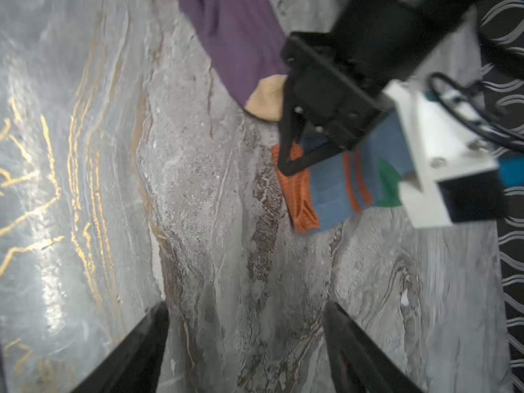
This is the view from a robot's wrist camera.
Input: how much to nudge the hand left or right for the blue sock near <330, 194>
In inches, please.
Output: right 4
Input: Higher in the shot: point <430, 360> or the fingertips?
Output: the fingertips
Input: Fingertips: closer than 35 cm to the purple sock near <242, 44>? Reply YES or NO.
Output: YES
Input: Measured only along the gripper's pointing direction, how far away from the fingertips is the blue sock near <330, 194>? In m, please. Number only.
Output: 0.15
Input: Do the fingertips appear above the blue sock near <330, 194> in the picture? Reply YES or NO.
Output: NO
